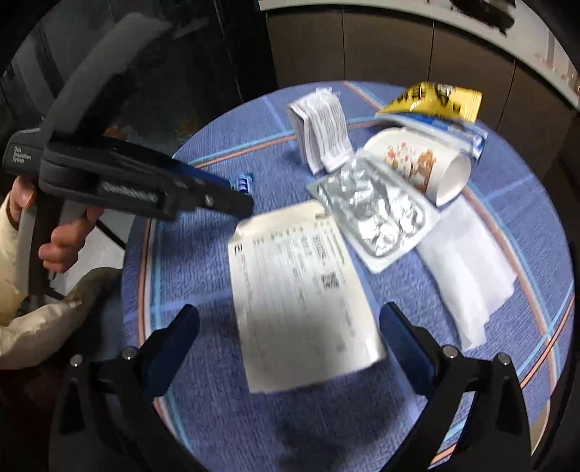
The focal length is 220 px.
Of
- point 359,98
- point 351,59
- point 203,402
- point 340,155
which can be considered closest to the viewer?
point 203,402

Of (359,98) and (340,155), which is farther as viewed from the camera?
(359,98)

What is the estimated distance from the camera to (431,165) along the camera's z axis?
0.147 m

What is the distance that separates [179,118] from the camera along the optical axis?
841 mm

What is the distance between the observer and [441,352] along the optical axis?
0.210ft

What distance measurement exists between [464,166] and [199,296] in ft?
0.834

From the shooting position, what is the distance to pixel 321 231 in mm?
170

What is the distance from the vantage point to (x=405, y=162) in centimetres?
16.5

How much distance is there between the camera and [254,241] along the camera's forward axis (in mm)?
170

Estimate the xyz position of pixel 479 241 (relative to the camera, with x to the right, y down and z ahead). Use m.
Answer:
(0.159, 0.000, 0.139)

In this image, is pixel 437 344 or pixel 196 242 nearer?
pixel 437 344

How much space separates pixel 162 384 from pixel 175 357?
0.016 metres

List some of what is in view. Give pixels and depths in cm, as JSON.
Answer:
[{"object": "bottle", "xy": [241, 181], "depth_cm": 20.4}, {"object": "white printed paper bag", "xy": [300, 290], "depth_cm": 14.8}]

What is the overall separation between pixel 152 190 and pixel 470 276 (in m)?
0.217

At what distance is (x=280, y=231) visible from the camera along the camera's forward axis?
174mm

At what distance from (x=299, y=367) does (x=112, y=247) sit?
4.681 feet

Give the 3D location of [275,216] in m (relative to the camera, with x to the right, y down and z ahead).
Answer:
(-0.014, -0.020, 0.183)

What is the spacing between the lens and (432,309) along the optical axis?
12.9 centimetres
